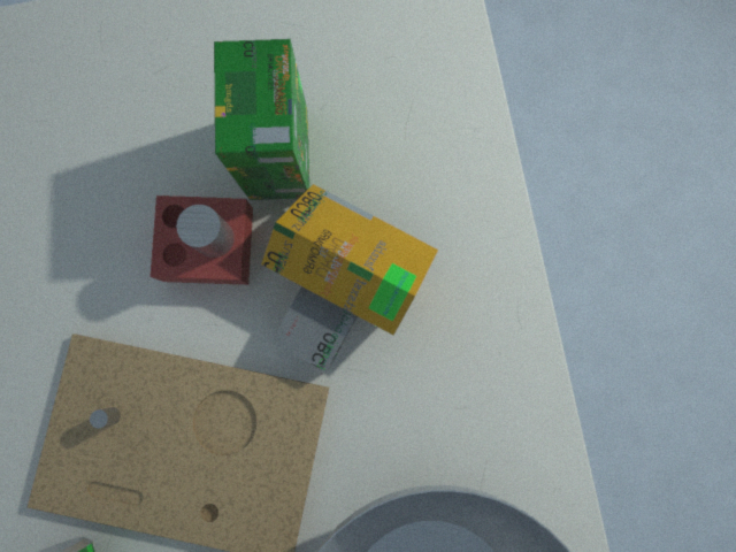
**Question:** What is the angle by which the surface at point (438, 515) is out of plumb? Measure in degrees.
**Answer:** 45°

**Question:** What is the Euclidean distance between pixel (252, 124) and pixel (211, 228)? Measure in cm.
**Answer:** 8.5 cm

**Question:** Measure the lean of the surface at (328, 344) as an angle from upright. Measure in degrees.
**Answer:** 90°

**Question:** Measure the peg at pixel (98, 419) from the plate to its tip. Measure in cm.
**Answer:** 2.7 cm

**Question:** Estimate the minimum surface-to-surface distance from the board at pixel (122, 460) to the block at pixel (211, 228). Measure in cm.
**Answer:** 5.8 cm

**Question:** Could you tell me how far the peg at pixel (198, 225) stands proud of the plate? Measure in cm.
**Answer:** 5.1 cm

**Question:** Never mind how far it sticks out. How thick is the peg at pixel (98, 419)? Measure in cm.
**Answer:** 1.4 cm

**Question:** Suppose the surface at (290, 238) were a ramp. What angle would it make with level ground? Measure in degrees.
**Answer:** 42°

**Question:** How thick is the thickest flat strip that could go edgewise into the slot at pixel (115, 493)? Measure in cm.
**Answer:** 1.2 cm

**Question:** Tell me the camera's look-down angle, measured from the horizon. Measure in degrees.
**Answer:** 83°

